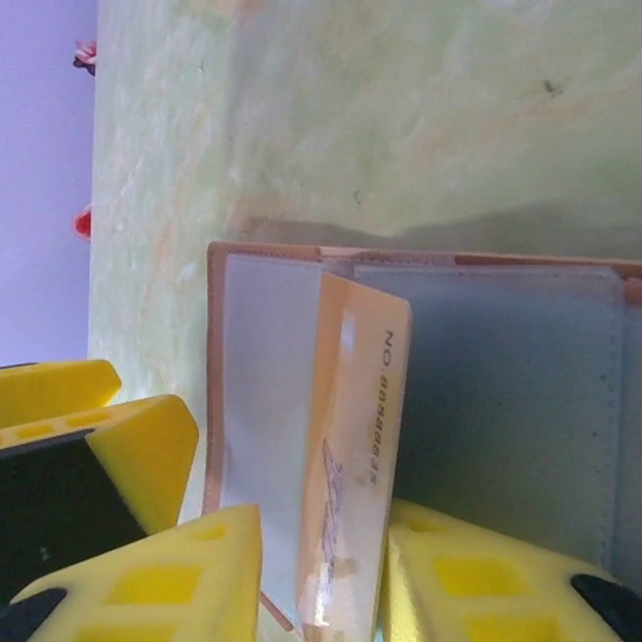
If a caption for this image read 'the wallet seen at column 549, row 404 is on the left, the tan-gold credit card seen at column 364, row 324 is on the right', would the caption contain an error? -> yes
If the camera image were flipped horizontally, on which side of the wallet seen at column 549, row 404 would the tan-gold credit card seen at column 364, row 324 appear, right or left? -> right
